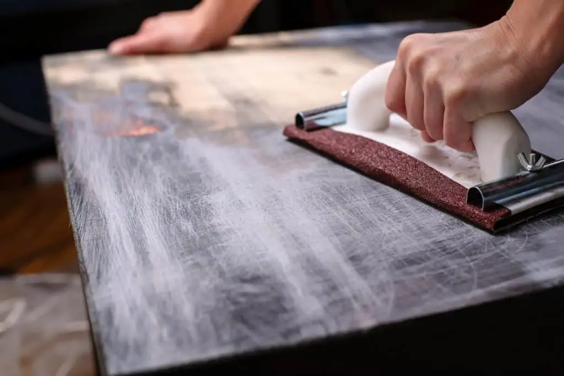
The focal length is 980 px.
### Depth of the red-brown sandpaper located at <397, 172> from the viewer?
Roughly 77.3 cm.

